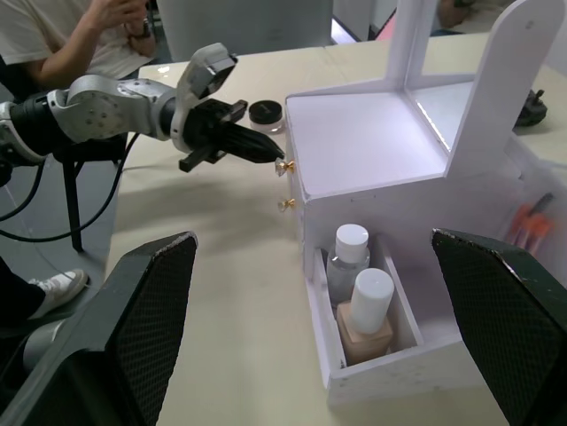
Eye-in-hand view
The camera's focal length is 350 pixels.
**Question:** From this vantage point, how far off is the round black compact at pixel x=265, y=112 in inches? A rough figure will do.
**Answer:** 21

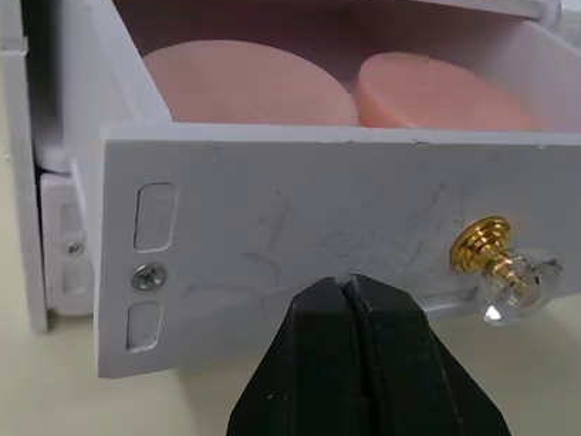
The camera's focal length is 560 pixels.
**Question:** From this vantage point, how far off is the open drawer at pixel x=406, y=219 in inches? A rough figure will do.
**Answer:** 4

